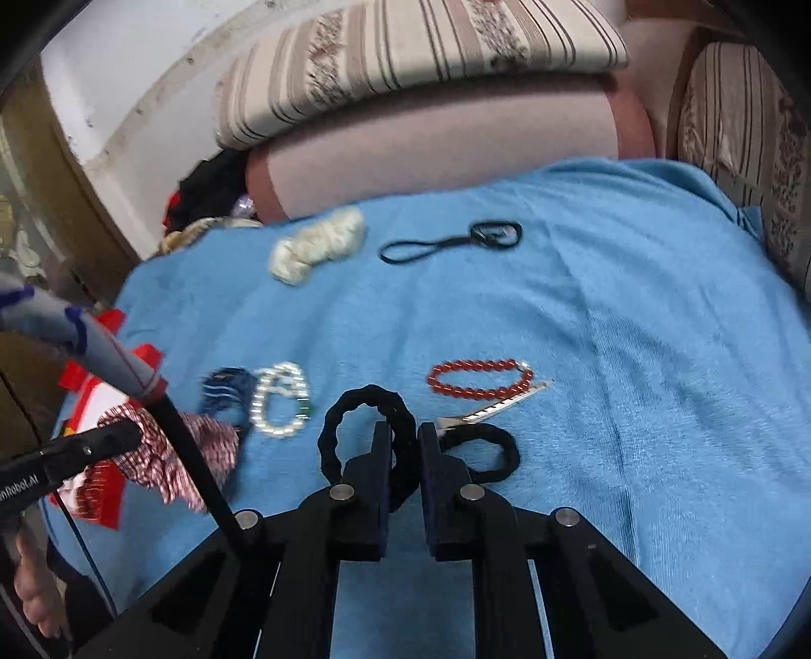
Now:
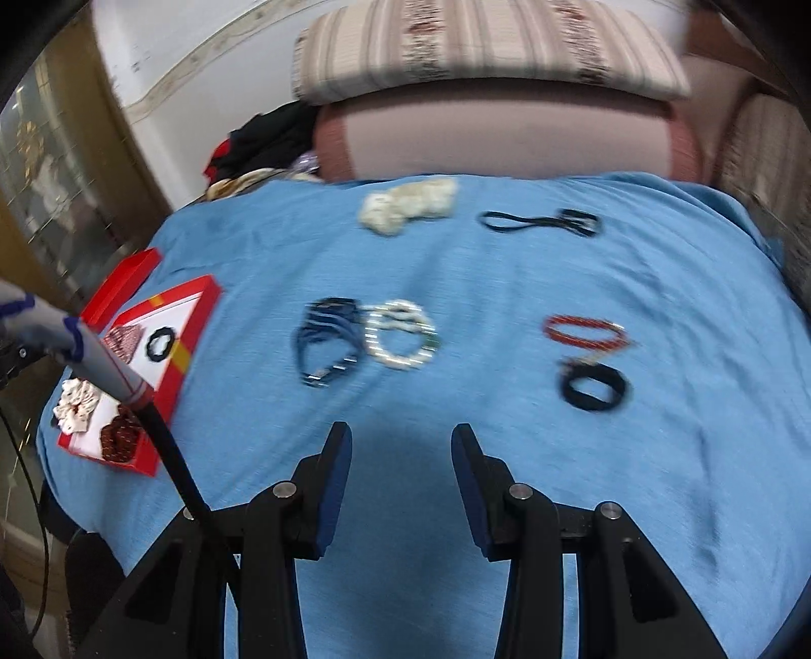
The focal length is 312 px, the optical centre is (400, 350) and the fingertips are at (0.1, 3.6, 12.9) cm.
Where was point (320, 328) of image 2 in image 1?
[217, 399]
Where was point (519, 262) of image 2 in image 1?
[413, 300]
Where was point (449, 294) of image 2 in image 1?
[327, 352]
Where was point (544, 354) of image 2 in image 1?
[423, 412]
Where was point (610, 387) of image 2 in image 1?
[502, 449]
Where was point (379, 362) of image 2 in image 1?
[260, 433]
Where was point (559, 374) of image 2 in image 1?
[439, 436]
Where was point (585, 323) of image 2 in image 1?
[480, 367]
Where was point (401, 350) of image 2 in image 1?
[280, 418]
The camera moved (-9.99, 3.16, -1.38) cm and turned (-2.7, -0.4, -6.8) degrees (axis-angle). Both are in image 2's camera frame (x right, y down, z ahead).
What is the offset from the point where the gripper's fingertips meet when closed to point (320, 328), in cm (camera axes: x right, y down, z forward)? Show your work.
Match in image 1: (217, 399)
Lens distortion: too large to triangulate
Depth by eye ≈ 26.3 cm
Right of the camera ≈ -6.9 cm
Down from the camera ≈ -1.8 cm
From the fingertips = (right, down, depth) - fingertips = (-6.9, -1.8, 26.3) - (0.1, 3.6, 12.9) = (-7.0, -5.4, 13.4) cm
Would the fingertips close on that exact spot? no
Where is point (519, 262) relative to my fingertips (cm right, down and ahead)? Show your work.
Match in image 1: (413, 300)
Lens distortion: too large to triangulate
Depth by eye ≈ 28.8 cm
Right of the camera ≈ 12.0 cm
Down from the camera ≈ -8.8 cm
From the fingertips = (right, down, depth) - fingertips = (12.0, -8.8, 28.8) - (0.1, 3.6, 12.9) = (11.9, -12.4, 15.9) cm
Would the fingertips close on that exact spot? no
